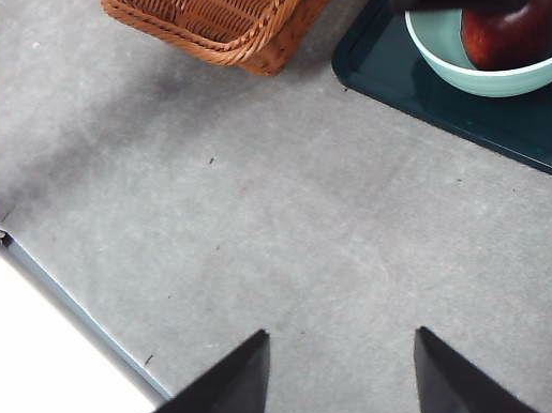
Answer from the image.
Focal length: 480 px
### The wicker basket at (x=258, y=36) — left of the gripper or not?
Yes.

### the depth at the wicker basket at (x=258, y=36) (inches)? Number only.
13.2

